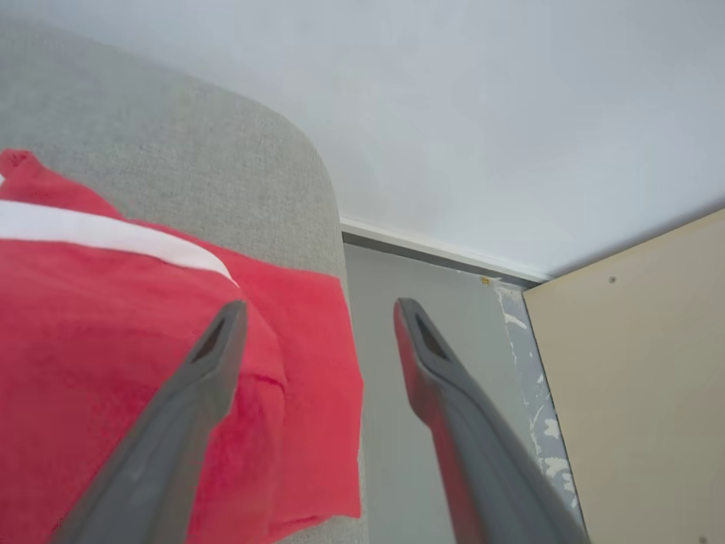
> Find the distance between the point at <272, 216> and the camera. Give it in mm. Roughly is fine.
approx. 274 mm
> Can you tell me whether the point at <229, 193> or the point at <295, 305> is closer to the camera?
the point at <295, 305>
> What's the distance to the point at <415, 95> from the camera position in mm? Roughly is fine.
approx. 446 mm
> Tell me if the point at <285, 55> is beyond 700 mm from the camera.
no
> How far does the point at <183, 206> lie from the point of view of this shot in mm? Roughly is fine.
approx. 233 mm
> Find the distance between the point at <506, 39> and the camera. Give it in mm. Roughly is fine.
approx. 403 mm
